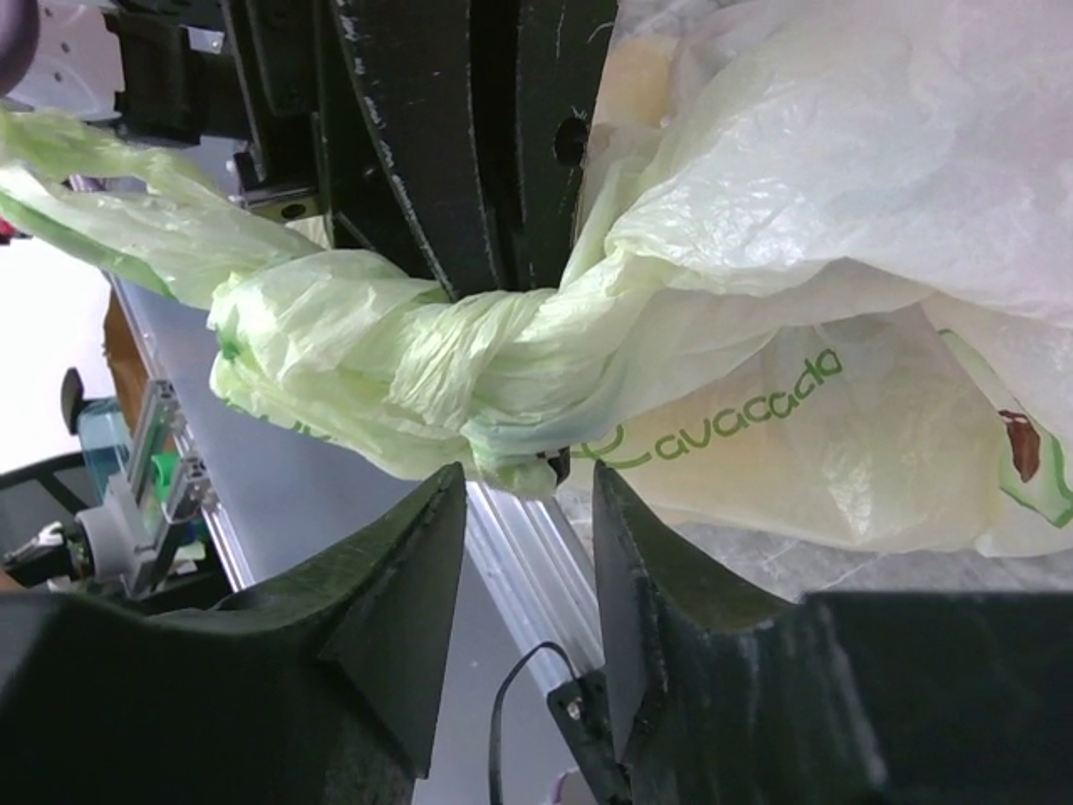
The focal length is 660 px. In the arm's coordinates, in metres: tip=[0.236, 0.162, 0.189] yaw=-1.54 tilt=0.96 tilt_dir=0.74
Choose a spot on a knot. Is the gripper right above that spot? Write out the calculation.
Knot: at (421, 353)
Going straight down, the gripper lands at: (696, 424)
Gap right in the picture ≈ -0.002 m
Gap up in the picture ≈ 0.032 m
Picture right, in the arm's axes = (cos(yaw), sin(yaw)) = (cos(-1.54), sin(-1.54)) = (0.031, -1.000)
Picture up, in the arm's axes = (-sin(yaw), cos(yaw)) = (1.000, 0.031)
Move = gap right × picture right + gap up × picture up = -0.002 × (0.031, -1.000) + 0.032 × (1.000, 0.031) = (0.032, 0.003) m
Goal = tip + move = (0.236, 0.162) + (0.032, 0.003) = (0.268, 0.165) m
Length of the move = √(0.032² + 0.003²) = 0.032 m
Lined up (within 0.02 m)? 0.032 ≥ 0.02, so no
